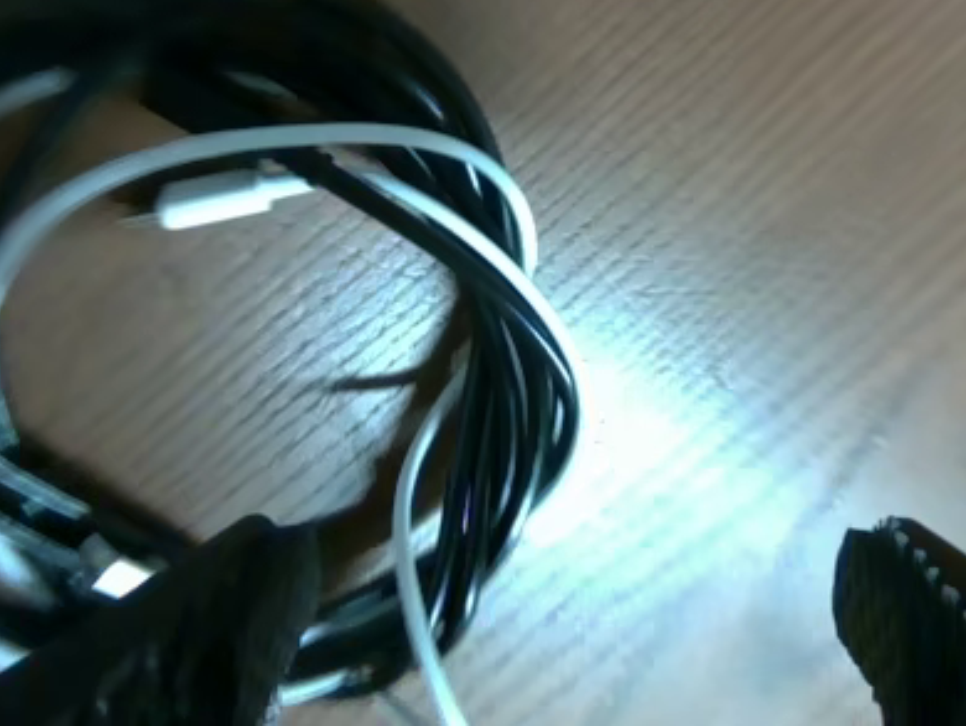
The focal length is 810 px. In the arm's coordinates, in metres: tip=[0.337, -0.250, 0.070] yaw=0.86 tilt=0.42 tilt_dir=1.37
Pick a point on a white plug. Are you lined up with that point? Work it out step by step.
White plug: at (204, 201)
Where the gripper would land: (436, 353)
Error right in the picture ≈ -0.041 m
Error up in the picture ≈ 0.035 m
Picture right, in the arm's axes = (cos(yaw), sin(yaw)) = (cos(0.86), sin(0.86)) = (0.652, 0.758)
Picture up, in the arm's axes = (-sin(yaw), cos(yaw)) = (-0.758, 0.652)
Move = error right · picture right + error up · picture up = -0.041 · (0.652, 0.758) + 0.035 · (-0.758, 0.652) = (-0.053, -0.008) m
Goal = tip + move = (0.337, -0.250) + (-0.053, -0.008) = (0.284, -0.258) m
Length of the move = √((-0.053)² + (-0.008)²) = 0.054 m
Lined up (within 0.02 m)? 0.054 ≥ 0.02, so no
